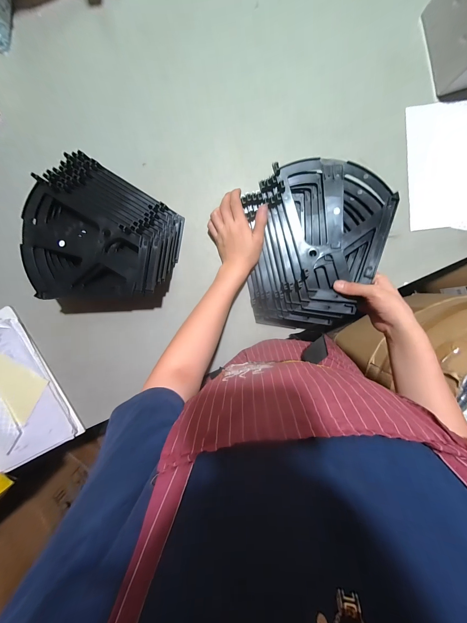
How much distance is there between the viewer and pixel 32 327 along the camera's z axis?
0.492m

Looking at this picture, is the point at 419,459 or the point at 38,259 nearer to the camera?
the point at 419,459

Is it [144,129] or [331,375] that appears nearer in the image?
[331,375]

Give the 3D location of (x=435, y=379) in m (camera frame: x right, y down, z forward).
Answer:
(0.297, 0.100, 0.334)

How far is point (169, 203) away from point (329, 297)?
1.235ft

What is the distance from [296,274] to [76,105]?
562mm

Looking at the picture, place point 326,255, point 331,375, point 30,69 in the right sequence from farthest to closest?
point 30,69
point 326,255
point 331,375

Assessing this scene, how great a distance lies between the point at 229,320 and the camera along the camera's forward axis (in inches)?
19.70

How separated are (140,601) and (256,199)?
0.498 metres

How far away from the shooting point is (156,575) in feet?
0.423

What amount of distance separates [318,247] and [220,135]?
0.315 metres

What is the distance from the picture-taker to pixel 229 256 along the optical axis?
44.4 centimetres

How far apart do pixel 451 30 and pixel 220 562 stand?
32.21 inches

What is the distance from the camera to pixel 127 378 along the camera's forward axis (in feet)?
1.734

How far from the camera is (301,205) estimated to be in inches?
17.42

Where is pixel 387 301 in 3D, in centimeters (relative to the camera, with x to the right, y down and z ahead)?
(24.2, -1.6, 35.7)

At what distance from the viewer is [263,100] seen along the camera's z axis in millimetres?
461

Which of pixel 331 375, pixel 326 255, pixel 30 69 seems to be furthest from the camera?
pixel 30 69

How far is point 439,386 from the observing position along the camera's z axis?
1.089 ft

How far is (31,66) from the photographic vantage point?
0.458 meters

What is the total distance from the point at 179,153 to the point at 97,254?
10.91 inches

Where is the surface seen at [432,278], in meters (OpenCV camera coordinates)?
(0.657, -0.110, 0.749)
